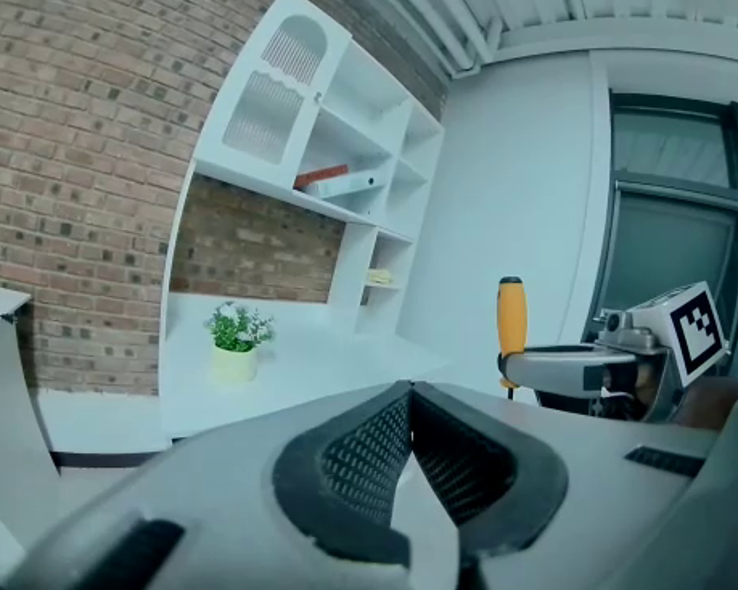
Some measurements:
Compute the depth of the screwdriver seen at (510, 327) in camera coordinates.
The depth is 17.8 centimetres.

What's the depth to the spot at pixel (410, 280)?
153.2 centimetres or so.

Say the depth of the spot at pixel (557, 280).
Its depth is about 93.8 centimetres.

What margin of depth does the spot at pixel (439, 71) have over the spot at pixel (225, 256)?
That's about 36.2 centimetres.

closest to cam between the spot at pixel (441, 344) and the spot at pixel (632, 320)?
The spot at pixel (632, 320) sits closer.

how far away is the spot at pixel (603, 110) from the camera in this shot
69.0 centimetres or so.

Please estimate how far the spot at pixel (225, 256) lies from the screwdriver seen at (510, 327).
Around 104.0 centimetres.

